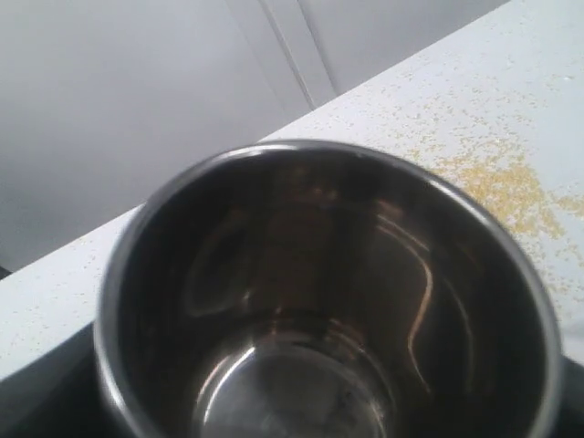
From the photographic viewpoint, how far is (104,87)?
84.5 centimetres

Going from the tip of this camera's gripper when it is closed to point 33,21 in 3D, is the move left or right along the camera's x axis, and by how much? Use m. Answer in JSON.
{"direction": "left", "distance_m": 0.421}

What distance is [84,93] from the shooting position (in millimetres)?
841

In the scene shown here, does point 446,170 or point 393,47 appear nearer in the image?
point 446,170

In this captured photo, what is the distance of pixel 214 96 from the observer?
0.93m

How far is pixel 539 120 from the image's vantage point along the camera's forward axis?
15.05 inches

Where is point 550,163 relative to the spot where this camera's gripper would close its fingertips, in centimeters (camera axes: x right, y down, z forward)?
(20.0, -5.9, 23.2)

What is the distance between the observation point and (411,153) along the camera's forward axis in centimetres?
41.7

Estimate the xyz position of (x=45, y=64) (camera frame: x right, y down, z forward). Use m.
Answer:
(-0.426, -0.233, 0.786)

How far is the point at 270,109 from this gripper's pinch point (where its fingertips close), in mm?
910

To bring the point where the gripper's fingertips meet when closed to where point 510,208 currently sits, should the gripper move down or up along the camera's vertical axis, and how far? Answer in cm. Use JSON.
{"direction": "up", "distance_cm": 2.5}

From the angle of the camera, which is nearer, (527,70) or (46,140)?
(527,70)

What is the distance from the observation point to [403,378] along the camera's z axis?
0.373 feet

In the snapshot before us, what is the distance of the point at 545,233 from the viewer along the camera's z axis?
0.32 m

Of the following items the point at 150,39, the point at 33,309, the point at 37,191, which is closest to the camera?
the point at 33,309

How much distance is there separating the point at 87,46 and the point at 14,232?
0.46 m

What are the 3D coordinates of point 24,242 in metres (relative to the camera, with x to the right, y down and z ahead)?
(-0.591, 0.096, 1.006)

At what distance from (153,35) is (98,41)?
0.10 meters

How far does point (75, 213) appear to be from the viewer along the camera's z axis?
1.00 m

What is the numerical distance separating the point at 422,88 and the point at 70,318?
434 mm

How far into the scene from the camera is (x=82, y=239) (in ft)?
1.79

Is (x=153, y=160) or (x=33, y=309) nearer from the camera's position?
(x=33, y=309)

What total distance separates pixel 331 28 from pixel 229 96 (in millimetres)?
250

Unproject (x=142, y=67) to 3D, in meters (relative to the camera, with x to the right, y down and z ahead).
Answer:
(-0.276, -0.246, 0.843)

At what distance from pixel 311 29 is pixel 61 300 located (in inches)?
26.57

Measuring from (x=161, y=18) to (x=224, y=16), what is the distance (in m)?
0.11

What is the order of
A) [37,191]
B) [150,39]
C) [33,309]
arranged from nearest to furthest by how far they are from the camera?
[33,309] < [150,39] < [37,191]
